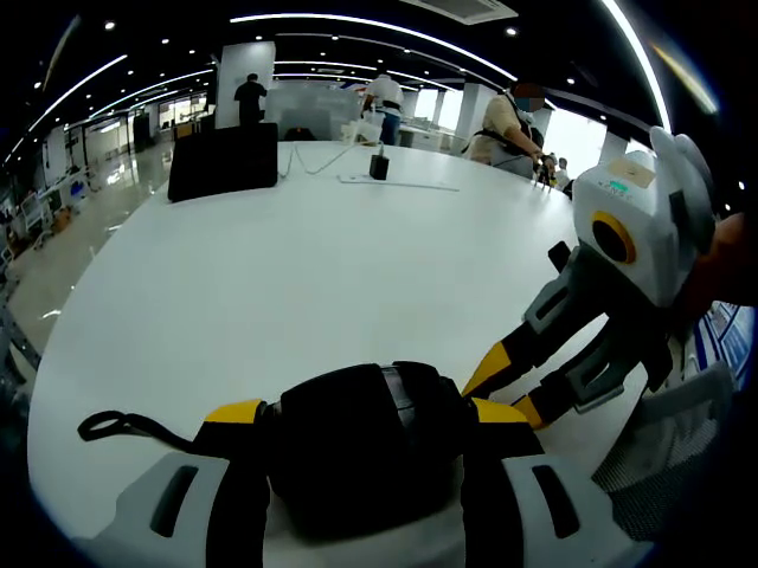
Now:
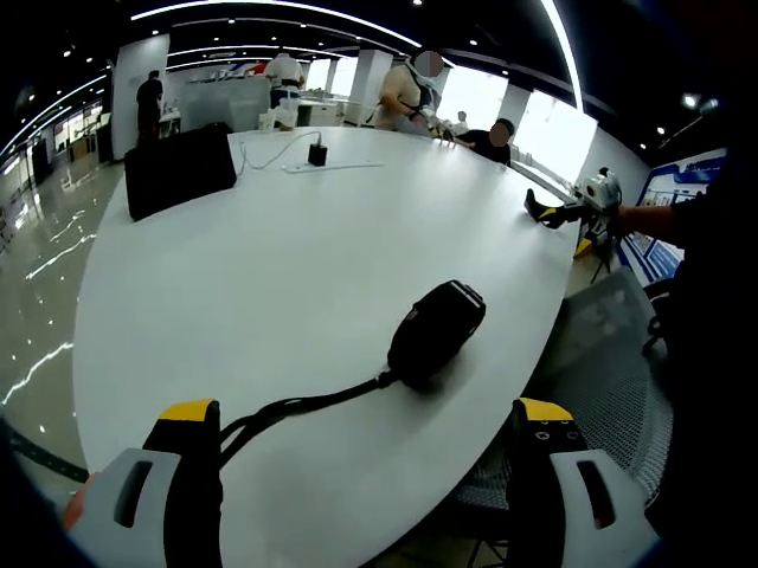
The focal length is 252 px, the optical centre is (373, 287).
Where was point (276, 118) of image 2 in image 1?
[358, 131]
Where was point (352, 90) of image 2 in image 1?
[458, 124]
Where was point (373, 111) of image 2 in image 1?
[470, 142]
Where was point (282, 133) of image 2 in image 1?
[361, 146]
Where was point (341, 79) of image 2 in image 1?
[448, 112]
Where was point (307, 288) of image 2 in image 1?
[271, 309]
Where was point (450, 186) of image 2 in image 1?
[534, 226]
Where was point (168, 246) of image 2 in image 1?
[182, 231]
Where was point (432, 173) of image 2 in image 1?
[517, 209]
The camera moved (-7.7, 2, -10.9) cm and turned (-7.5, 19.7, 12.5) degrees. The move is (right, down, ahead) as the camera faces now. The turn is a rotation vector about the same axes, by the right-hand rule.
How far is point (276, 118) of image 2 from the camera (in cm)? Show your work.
In image 1: (358, 131)
Lens distortion: too large to triangulate
Estimated depth ≈ 81.6 cm
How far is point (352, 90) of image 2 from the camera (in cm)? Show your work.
In image 1: (458, 124)
Lens distortion: too large to triangulate
Estimated depth ≈ 494.0 cm
